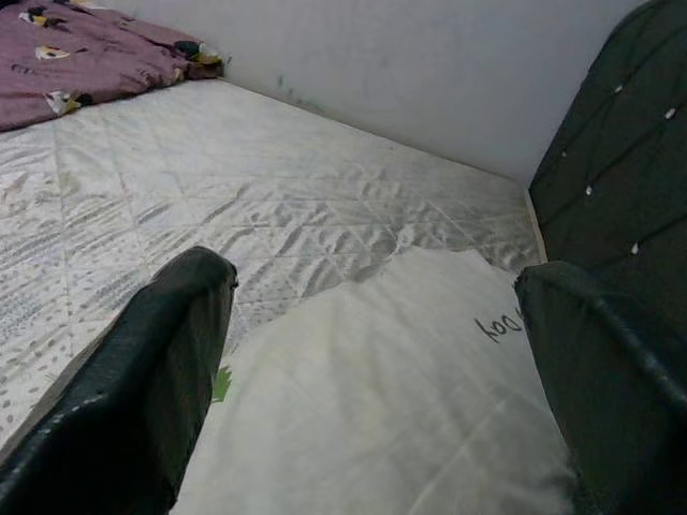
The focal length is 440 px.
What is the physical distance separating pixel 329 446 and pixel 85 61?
1290mm

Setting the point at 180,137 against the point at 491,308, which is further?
the point at 180,137

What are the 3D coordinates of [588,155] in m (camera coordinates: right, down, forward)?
(0.536, -0.211, 0.956)

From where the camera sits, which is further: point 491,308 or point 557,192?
point 557,192

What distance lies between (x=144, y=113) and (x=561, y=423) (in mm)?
1192

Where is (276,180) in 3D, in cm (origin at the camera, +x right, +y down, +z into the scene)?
(-14.7, -15.6, 96.4)

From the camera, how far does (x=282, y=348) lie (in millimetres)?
373

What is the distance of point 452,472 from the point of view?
30.1 cm

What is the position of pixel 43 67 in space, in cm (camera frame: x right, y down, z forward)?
(-74.0, -45.6, 108.6)

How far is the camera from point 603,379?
0.07 m

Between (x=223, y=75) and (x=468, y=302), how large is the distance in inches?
51.87

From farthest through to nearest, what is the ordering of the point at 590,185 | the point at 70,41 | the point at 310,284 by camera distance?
the point at 70,41, the point at 590,185, the point at 310,284

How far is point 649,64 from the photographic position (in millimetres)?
833

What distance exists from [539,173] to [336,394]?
114.5 cm

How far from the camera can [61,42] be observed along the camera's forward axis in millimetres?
1254

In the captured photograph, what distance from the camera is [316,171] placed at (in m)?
1.05

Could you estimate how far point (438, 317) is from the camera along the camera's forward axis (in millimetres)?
426

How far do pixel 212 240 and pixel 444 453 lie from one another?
1.739 ft

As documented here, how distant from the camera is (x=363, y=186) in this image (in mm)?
1049

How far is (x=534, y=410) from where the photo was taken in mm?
367

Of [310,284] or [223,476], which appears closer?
[223,476]

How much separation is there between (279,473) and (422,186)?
3.094 ft

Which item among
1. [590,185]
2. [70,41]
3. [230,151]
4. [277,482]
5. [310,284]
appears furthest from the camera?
[70,41]
